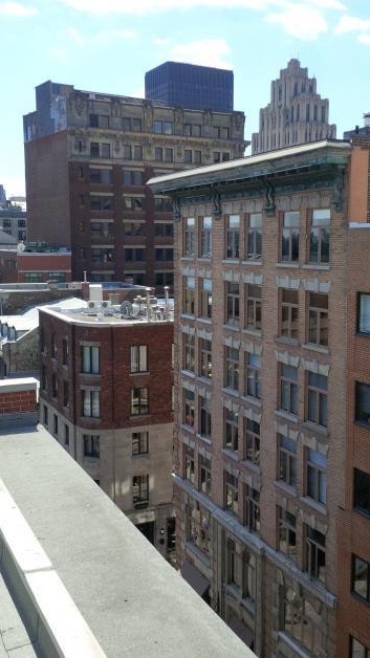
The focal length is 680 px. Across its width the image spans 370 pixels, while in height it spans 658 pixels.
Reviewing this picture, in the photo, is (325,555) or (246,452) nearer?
(325,555)

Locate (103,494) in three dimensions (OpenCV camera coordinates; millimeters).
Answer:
(-1682, 3396, 14044)

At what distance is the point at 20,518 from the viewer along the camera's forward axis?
10200mm

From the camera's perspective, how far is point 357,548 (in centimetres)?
2800

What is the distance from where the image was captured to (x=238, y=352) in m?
37.0

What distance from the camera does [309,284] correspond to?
1181 inches

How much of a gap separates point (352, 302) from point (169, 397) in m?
29.5

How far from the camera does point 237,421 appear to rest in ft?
124

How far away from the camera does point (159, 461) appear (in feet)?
180

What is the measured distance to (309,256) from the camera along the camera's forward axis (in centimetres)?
3015

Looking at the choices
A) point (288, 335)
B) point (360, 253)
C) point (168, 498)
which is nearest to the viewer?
point (360, 253)

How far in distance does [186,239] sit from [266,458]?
49.5 feet

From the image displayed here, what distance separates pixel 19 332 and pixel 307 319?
3931 centimetres

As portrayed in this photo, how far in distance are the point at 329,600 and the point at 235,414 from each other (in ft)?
36.9

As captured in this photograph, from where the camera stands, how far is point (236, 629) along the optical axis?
127 feet

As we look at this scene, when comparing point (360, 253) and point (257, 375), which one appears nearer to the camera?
point (360, 253)

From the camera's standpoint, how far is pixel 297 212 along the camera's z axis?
3095 cm

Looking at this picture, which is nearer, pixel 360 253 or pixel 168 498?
pixel 360 253

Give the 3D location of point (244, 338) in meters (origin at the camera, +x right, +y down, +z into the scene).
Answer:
(3.14, 0.52, 35.77)

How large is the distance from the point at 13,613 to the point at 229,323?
98.1 ft

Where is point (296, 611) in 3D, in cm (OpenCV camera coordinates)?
(544, 1382, 3349)

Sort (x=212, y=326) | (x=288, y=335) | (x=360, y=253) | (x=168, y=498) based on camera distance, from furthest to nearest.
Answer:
(x=168, y=498), (x=212, y=326), (x=288, y=335), (x=360, y=253)

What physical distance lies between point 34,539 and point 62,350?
153 ft
